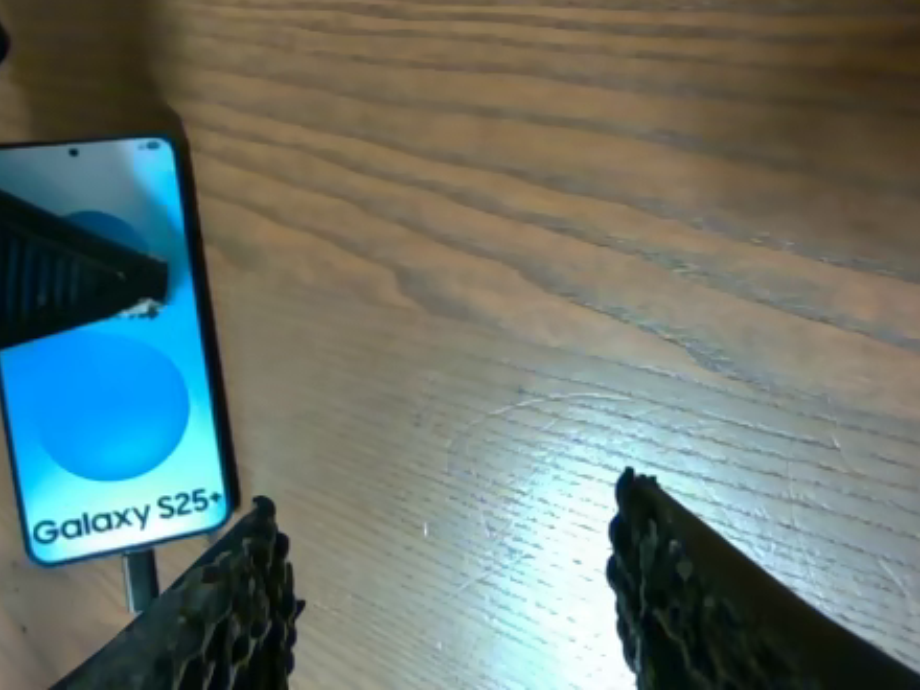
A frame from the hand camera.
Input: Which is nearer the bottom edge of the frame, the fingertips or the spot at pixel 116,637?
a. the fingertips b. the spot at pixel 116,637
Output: b. the spot at pixel 116,637
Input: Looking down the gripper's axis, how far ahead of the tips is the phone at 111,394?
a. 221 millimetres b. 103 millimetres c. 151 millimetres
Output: c. 151 millimetres
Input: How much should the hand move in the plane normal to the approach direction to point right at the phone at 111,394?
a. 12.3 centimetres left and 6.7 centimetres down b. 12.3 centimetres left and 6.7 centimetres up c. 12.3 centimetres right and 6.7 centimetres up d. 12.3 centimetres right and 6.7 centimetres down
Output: a. 12.3 centimetres left and 6.7 centimetres down
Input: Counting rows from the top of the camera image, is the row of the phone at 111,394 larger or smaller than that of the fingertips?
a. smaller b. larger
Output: a. smaller
